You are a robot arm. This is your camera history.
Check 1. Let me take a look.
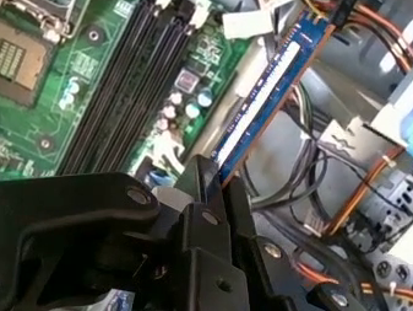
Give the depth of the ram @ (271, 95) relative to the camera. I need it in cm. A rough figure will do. 15 centimeters
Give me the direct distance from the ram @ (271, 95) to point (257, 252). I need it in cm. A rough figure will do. 5 centimeters
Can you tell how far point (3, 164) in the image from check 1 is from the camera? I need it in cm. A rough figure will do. 31 centimeters
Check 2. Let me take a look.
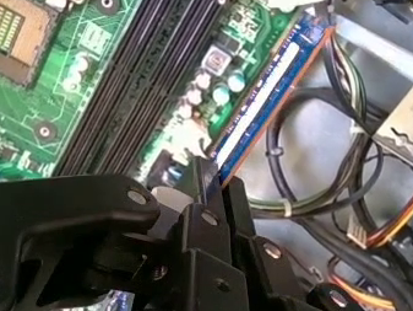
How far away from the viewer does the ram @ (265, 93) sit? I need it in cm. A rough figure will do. 16 centimeters
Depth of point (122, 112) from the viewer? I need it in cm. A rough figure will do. 25 centimeters
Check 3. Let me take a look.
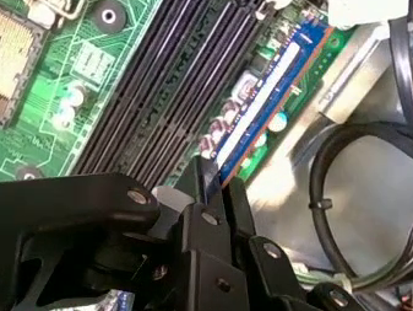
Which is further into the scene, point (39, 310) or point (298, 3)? point (298, 3)
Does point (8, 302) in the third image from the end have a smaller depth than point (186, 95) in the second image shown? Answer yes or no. yes
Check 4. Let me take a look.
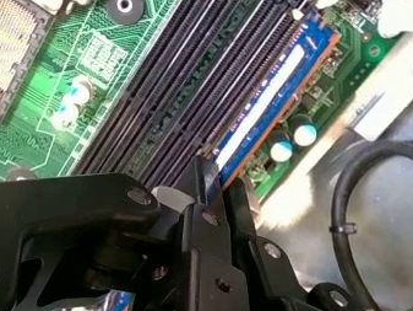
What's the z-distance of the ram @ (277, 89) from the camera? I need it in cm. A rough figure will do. 16 centimeters
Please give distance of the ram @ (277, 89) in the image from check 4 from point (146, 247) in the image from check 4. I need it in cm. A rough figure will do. 8 centimeters
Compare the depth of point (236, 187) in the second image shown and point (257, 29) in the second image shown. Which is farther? point (257, 29) in the second image shown
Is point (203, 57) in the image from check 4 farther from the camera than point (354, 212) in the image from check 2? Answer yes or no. no
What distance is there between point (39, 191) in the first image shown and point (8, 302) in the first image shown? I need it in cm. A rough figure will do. 3 centimeters
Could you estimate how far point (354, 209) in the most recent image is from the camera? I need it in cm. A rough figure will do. 21 centimeters
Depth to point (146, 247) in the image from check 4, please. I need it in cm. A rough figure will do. 11 centimeters
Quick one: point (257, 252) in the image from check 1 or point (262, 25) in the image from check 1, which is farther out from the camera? point (262, 25) in the image from check 1
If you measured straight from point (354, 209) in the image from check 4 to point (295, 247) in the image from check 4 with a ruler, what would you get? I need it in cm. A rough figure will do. 3 centimeters
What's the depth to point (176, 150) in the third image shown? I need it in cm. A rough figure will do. 20 centimeters
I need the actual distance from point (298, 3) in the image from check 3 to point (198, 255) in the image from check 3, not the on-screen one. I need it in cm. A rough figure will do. 12 centimeters
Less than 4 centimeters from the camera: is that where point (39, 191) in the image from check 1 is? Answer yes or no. no
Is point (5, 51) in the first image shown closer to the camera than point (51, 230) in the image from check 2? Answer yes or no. no
